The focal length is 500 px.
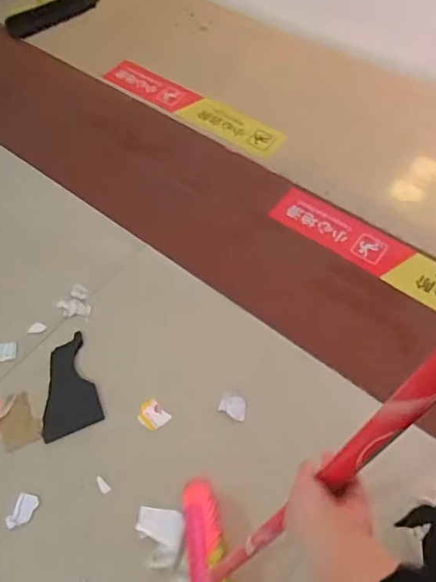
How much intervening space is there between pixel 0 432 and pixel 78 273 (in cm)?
42.5

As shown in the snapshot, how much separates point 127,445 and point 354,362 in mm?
566

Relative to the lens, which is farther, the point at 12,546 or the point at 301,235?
the point at 301,235

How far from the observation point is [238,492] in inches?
43.01

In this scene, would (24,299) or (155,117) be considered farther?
(155,117)

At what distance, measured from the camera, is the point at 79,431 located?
116.6 centimetres

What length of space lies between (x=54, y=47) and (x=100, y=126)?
833 mm

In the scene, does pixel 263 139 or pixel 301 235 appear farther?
pixel 263 139

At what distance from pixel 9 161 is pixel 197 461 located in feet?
3.579

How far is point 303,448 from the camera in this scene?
1129 millimetres

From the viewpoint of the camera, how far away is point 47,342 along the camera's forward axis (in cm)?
130.1

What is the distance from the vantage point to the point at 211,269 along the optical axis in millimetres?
1364

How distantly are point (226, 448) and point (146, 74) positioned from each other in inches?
53.07

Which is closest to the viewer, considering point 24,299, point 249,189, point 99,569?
point 99,569

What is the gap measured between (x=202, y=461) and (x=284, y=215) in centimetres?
70.1

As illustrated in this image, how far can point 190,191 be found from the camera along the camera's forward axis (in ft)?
5.125

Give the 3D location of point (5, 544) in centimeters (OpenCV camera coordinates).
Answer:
(-43.0, 50.9, 105.5)

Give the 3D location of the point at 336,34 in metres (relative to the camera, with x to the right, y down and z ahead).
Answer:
(0.356, -0.771, 1.444)

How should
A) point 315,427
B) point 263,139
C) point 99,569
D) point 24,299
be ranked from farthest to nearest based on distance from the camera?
point 263,139 → point 24,299 → point 315,427 → point 99,569

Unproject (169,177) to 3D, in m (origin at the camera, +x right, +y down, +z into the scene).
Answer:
(-0.161, -0.375, 1.629)

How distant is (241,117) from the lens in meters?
1.630

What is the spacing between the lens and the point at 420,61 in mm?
1422

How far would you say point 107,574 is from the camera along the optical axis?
3.399ft
